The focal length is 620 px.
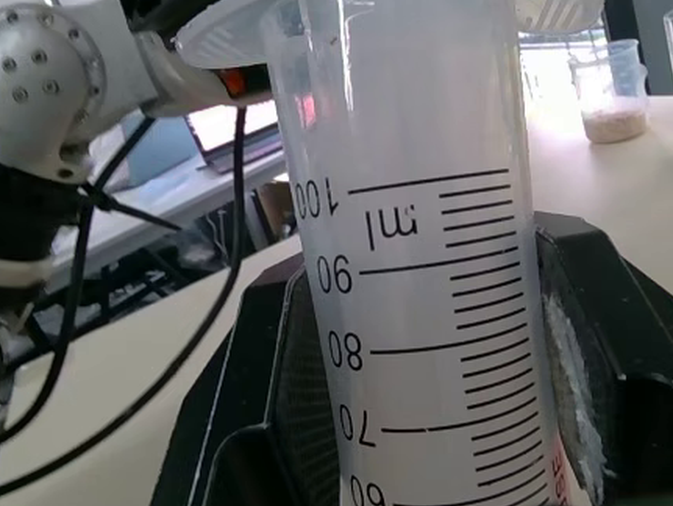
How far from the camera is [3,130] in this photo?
9.32 inches

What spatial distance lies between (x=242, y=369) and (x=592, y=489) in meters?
0.043

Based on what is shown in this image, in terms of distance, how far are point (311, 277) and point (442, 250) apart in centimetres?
1.9

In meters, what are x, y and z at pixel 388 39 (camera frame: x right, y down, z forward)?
(0.006, -0.026, 0.074)

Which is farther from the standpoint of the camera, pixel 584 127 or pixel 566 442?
pixel 584 127

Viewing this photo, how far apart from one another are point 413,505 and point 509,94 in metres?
0.055

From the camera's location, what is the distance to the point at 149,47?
0.744ft

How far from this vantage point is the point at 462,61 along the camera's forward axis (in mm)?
75

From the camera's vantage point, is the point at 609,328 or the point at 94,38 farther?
the point at 94,38

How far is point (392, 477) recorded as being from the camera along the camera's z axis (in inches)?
3.19

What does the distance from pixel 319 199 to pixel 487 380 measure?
3.2 cm

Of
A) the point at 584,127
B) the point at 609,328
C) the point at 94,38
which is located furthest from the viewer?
the point at 584,127

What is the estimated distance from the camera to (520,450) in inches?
3.22

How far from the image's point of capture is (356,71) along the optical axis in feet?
0.247

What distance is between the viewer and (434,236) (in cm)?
7.5

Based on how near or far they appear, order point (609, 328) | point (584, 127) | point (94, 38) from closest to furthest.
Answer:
point (609, 328) → point (94, 38) → point (584, 127)

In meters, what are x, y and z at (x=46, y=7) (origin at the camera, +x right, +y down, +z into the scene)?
(-0.109, -0.092, 0.231)

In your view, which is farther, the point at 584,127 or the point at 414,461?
the point at 584,127

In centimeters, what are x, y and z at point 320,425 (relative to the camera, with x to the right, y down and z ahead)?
(-0.2, 2.2, 7.8)

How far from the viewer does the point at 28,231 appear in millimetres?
264

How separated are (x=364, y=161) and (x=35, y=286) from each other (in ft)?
0.812

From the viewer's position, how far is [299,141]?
0.270 feet

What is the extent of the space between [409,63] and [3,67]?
0.207m
